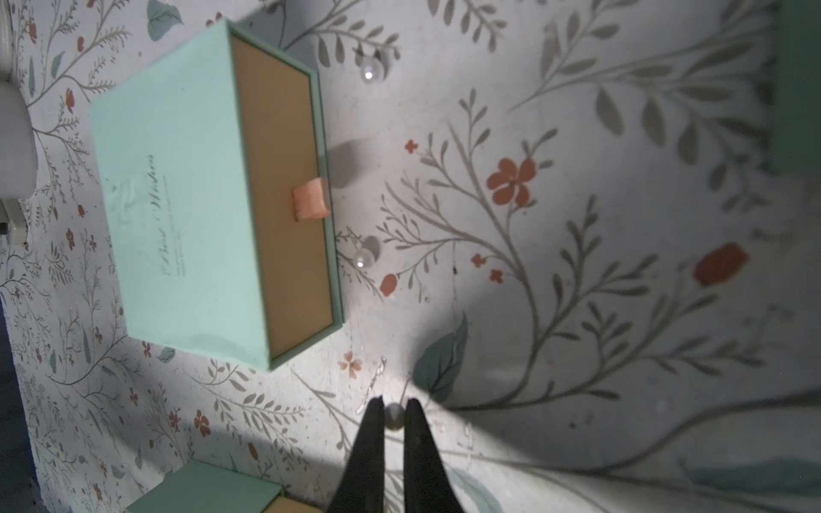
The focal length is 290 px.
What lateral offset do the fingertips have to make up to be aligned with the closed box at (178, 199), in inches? 2.9 inches to the left, roughly.
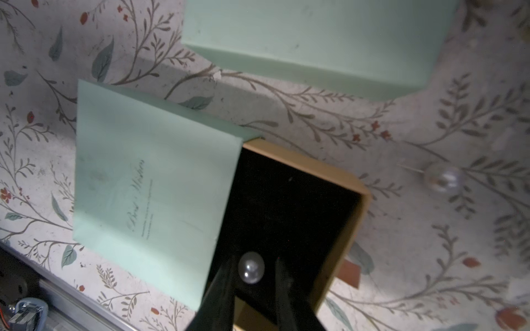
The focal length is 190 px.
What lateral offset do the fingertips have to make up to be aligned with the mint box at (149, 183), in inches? 2.2 inches to the left, roughly.
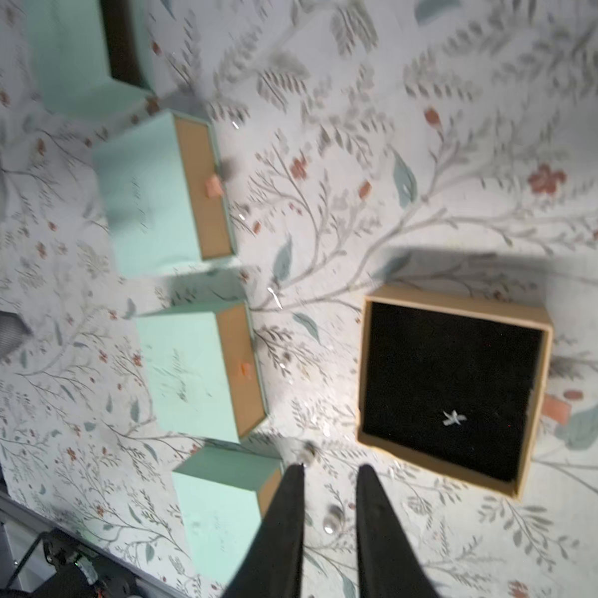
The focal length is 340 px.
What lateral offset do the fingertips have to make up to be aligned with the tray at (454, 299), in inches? 2.6 inches to the right, roughly.
